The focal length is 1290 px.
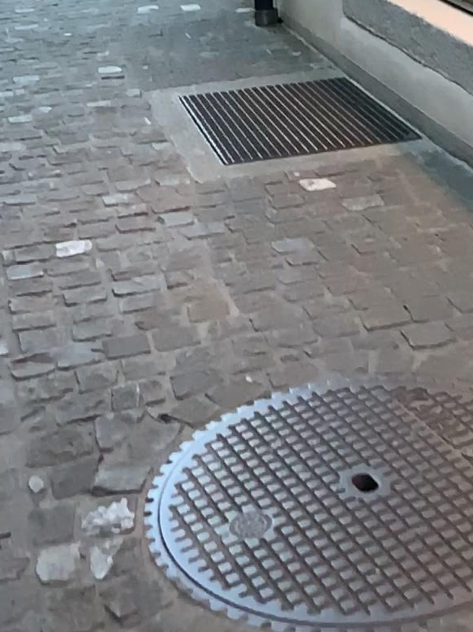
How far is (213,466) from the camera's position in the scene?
233cm

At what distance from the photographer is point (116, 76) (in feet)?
16.1

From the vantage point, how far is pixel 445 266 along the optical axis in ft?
9.99

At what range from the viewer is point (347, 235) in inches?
129

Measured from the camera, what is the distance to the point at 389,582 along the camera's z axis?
6.50ft

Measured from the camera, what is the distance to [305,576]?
202cm

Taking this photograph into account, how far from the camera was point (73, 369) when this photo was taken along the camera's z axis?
8.96 ft

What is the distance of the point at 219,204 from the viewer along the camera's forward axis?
3.55m

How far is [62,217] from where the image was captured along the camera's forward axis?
3.56 metres
